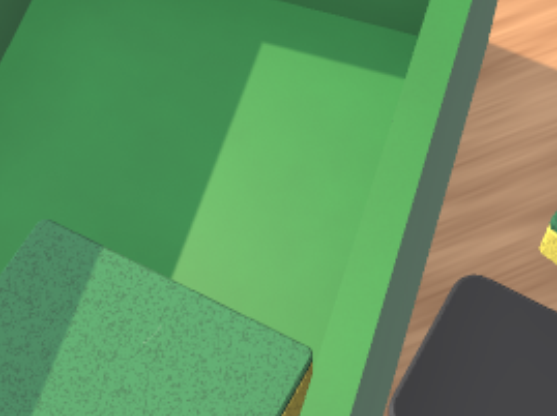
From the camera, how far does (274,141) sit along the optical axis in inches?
19.22

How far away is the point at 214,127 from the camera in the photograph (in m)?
0.492

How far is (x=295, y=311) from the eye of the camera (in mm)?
452

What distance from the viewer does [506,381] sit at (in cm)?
43.2

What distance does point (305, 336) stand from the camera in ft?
1.467
